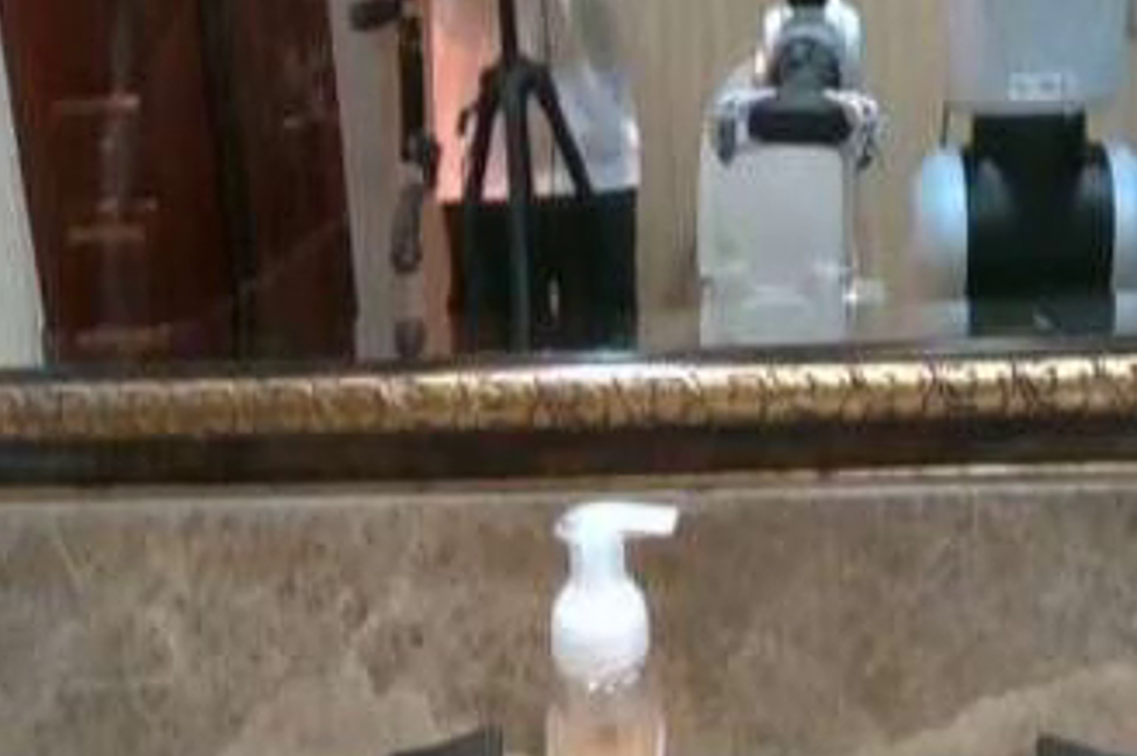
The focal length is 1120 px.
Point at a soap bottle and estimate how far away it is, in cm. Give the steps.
Position in the image: (597, 709)
Edge pixels: (557, 691), (658, 694)
Apparent size = sqrt((658 - 557)**2 + (694 - 691)**2) = 101 px
Actual size ~ 4.3 cm
Depth = focal length * actual size / apparent size = 1120 * 4.3 / 101 = 47.7 cm
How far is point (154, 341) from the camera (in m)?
1.937
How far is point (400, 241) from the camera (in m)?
1.623
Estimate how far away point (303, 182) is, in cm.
195.7
